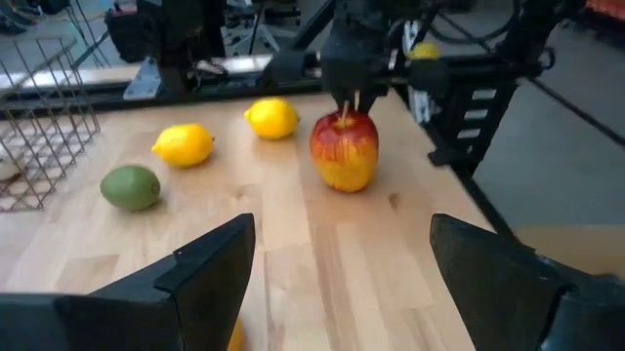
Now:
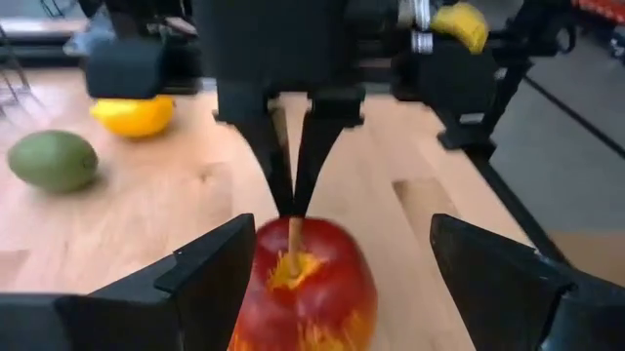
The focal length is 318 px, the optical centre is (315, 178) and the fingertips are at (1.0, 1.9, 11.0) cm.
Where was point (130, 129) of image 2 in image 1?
[182, 160]
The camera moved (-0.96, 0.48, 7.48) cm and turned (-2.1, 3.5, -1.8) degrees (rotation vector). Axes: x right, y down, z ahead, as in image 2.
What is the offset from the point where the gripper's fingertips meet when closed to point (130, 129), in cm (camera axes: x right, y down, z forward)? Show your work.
In image 1: (182, 160)
Lens distortion: small
With the camera's turn undone = (182, 160) rotated by (2.1, -3.5, 1.8) degrees = (159, 143)
Disparity in x = 159 - 130 = 29 px
Pixels from centre = 159 - 315 = -156 px
Depth = (focal length × move right - pixels from centre × move ahead) / disparity = (318 × (-0.96) - (-156) × 7.48) / 29 = (-305.28 - (-1166.88)) / 29 = 861.6 / 29 = 29.7 cm
Right of the camera ≈ -17.4 cm
Down from the camera ≈ -4.7 cm
Offset = (right, down, depth) - fingertips = (-17.4, -4.7, 29.7) - (1.0, 1.9, 11.0) = (-18.4, -6.6, 18.7) cm
If I closed now, would that point be between the fingertips? no
